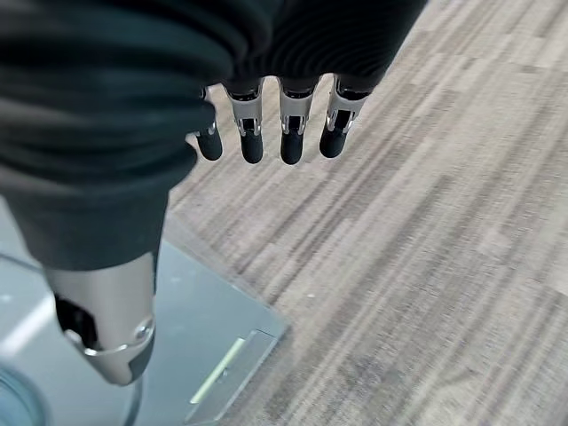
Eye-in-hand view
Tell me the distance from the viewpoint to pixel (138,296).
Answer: Close to 6.6 centimetres.
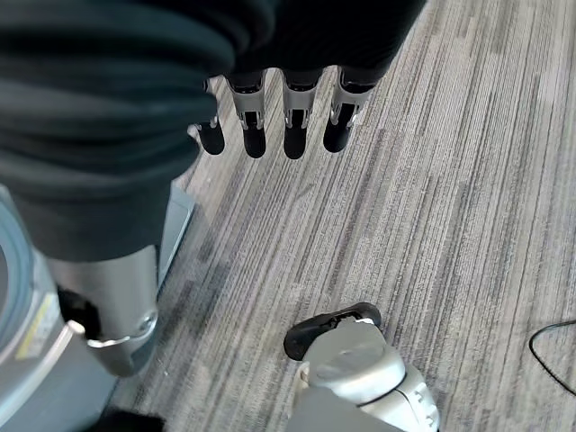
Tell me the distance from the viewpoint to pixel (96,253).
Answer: Close to 6.1 centimetres.
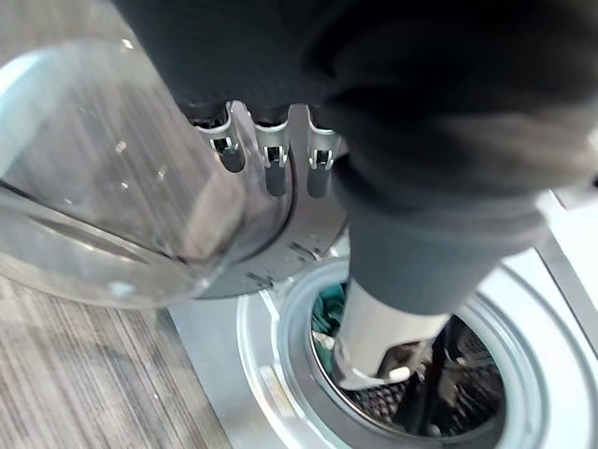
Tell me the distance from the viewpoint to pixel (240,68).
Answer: Close to 7.0 centimetres.
